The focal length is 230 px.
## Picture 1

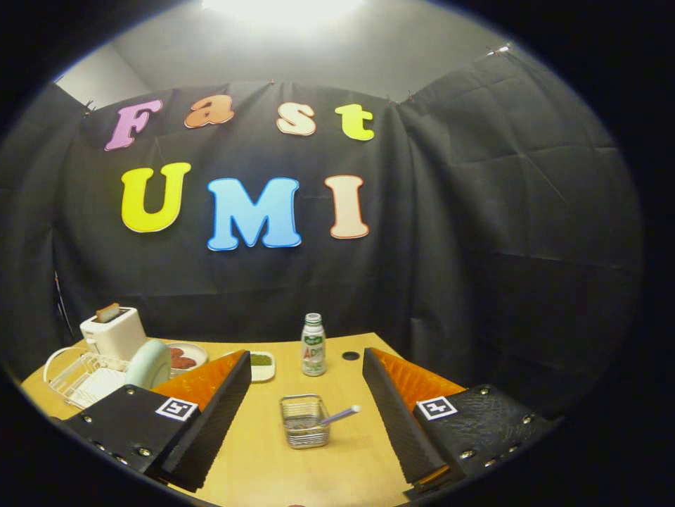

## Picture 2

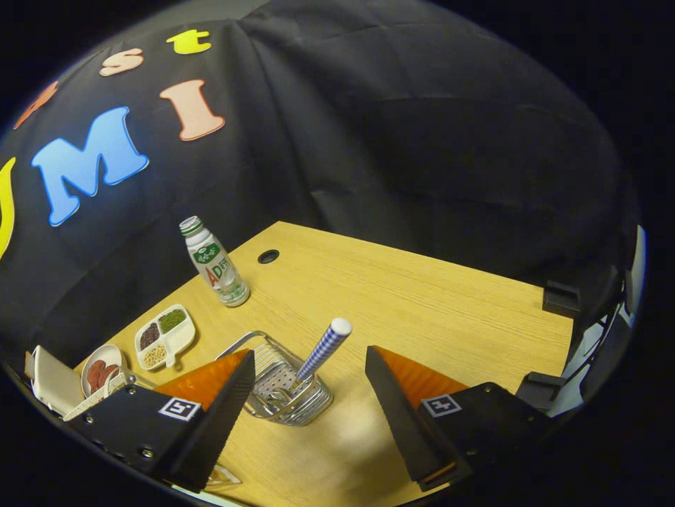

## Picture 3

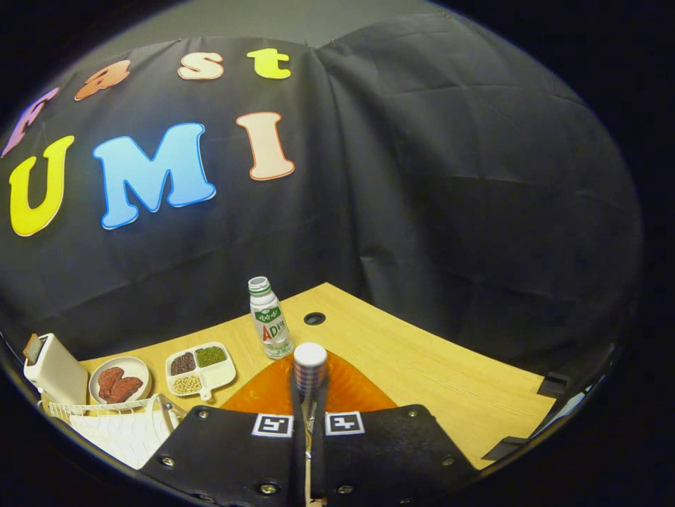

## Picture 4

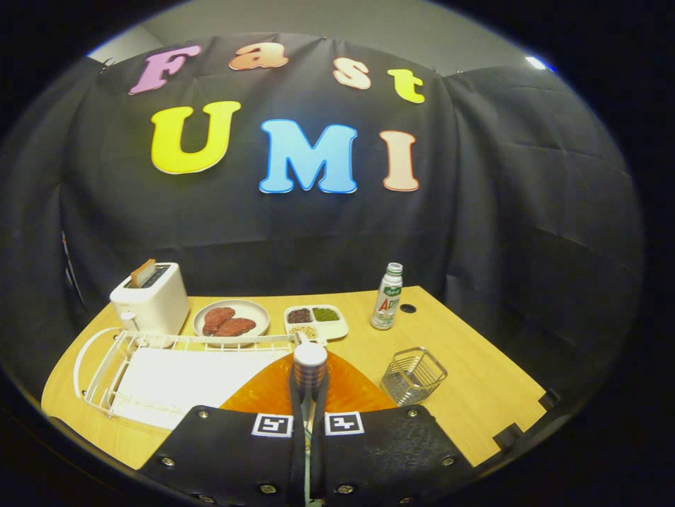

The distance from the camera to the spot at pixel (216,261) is 28 inches.
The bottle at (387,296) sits 22 inches from the camera.
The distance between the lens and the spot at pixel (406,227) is 38 inches.
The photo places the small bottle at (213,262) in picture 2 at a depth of 13 inches.
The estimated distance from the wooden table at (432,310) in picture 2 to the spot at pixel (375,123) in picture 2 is 24 inches.
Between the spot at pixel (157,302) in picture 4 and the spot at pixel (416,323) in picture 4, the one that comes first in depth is the spot at pixel (157,302) in picture 4.
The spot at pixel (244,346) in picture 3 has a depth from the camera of 18 inches.
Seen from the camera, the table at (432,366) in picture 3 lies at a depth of 14 inches.
